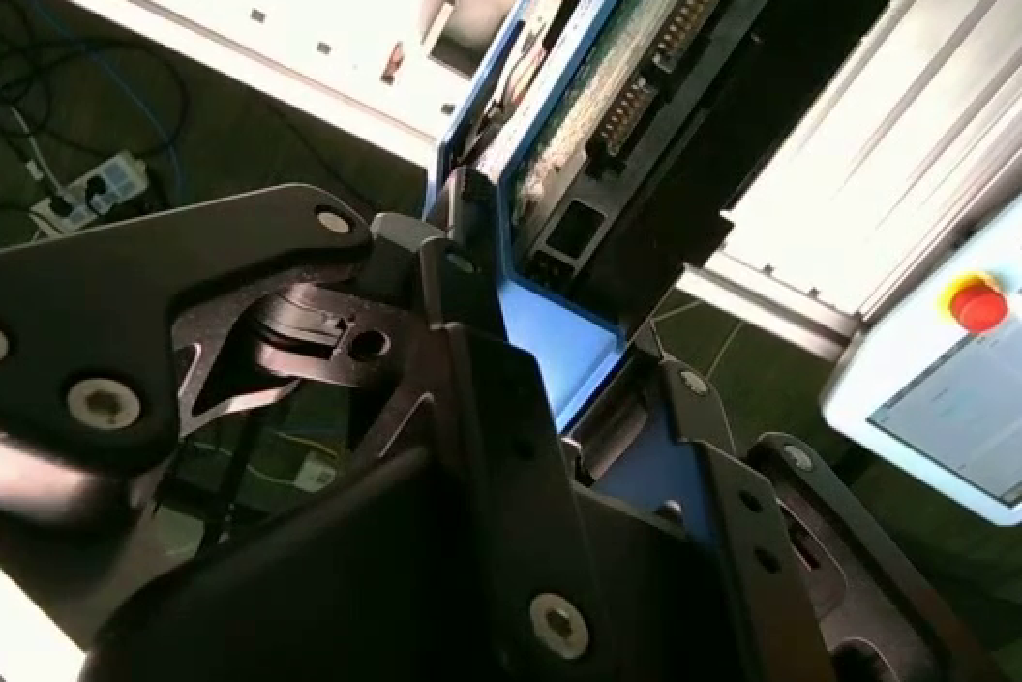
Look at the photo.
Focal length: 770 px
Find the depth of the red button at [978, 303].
46 cm.

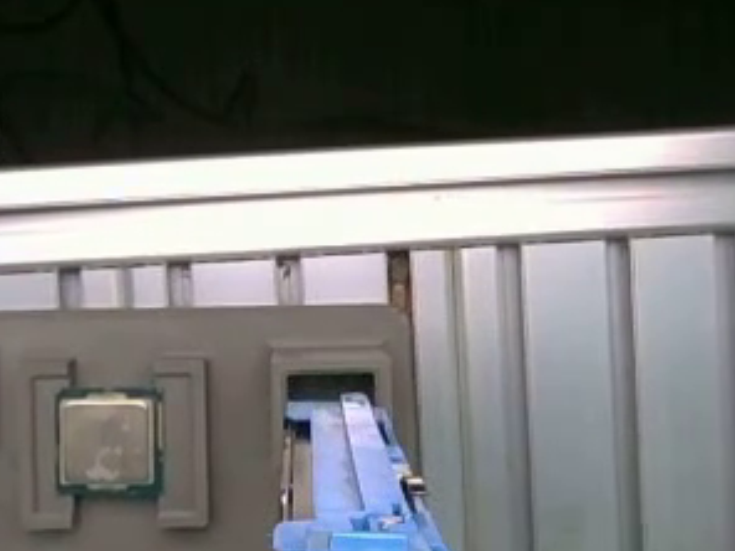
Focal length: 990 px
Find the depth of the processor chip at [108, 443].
34 cm.

